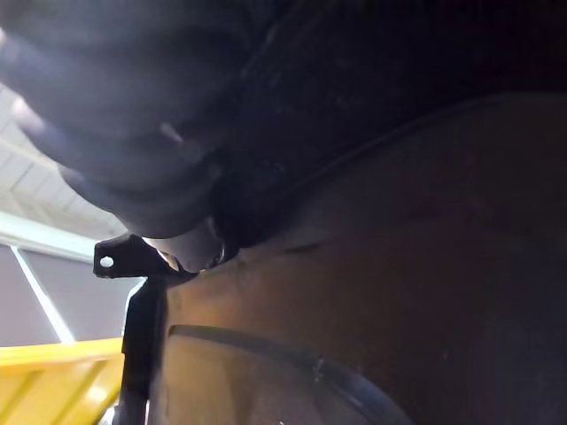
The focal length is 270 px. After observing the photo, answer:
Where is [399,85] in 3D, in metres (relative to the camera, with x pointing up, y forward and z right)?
(0.033, 0.064, 0.029)

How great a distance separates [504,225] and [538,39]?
0.130 ft

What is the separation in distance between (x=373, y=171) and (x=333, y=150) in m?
0.012

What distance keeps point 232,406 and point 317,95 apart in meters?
0.103

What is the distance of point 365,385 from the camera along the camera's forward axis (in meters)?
0.067

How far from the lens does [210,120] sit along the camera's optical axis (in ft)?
0.218

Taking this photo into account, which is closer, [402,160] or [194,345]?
[402,160]

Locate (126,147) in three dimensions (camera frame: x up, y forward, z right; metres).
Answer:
(0.018, 0.066, -0.037)

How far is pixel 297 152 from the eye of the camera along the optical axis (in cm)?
7.7

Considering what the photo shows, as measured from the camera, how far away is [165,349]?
0.139 meters

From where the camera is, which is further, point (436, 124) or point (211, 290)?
point (211, 290)

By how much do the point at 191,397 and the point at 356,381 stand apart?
79mm

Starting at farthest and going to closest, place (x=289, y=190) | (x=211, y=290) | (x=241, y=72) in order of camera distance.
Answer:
(x=211, y=290) > (x=289, y=190) > (x=241, y=72)

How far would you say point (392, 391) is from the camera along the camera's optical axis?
0.207ft

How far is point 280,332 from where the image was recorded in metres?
0.089

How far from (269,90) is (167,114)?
0.024 m

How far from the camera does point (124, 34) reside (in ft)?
0.158

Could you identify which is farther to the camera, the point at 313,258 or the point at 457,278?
the point at 313,258

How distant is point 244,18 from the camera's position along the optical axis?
0.053 m

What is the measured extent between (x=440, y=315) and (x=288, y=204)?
51 millimetres

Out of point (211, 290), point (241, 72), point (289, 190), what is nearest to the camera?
point (241, 72)

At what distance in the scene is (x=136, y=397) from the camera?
0.153m

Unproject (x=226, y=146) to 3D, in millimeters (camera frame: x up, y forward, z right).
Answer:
(21, 75, -14)
